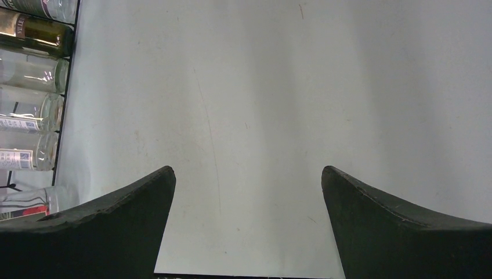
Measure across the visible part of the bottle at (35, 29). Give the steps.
True size ≈ 6.7 cm
Edges: (31, 49), (38, 18)
Size in pixels = √((38 - 31)² + (49 - 18)²) = 32 px
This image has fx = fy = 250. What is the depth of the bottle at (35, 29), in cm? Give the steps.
Distance = focal length · true size / size in pixels = 250 · 6.7 / 32 = 52.3 cm
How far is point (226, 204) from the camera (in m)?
0.408
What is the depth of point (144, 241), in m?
0.108
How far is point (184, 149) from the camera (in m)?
0.448
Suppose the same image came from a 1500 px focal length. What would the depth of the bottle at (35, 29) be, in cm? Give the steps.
Distance = focal length · true size / size in pixels = 1500 · 6.7 / 32 = 314.1 cm
